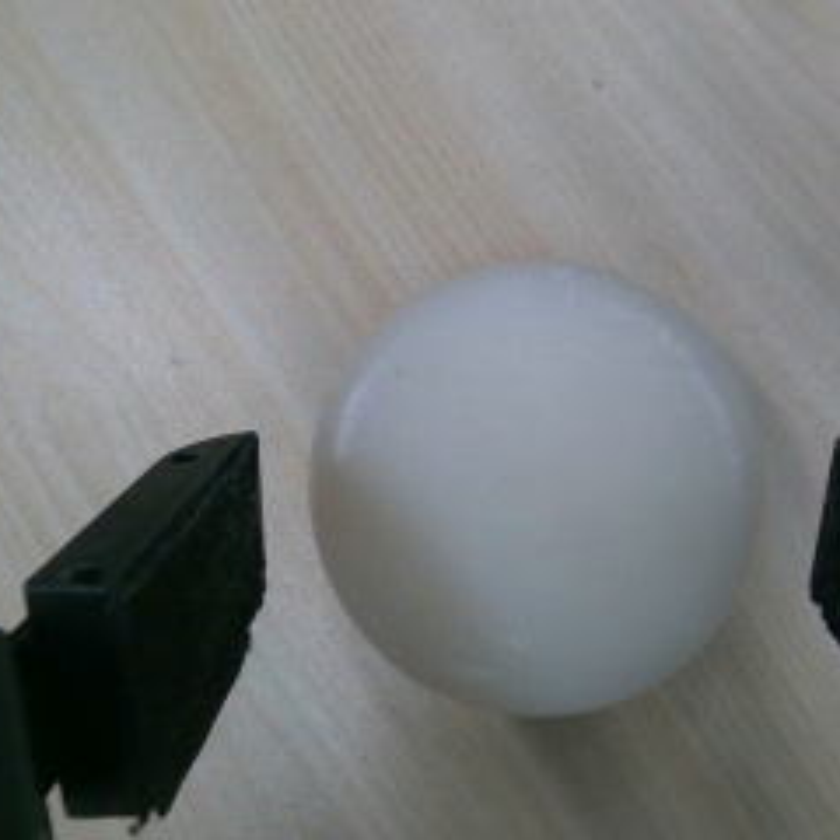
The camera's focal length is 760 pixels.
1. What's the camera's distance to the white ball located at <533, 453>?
About 4.1 in.
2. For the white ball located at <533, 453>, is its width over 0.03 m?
Yes.
